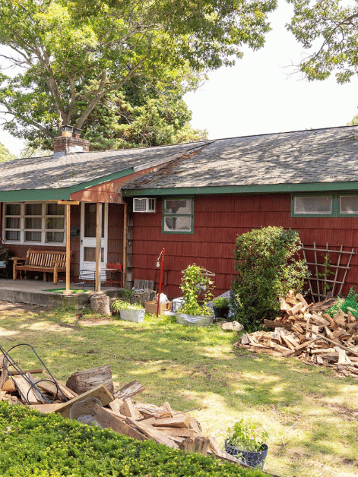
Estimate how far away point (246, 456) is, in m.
3.465
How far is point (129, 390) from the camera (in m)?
4.508
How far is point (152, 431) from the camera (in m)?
3.154
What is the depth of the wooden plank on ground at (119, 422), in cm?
313.9
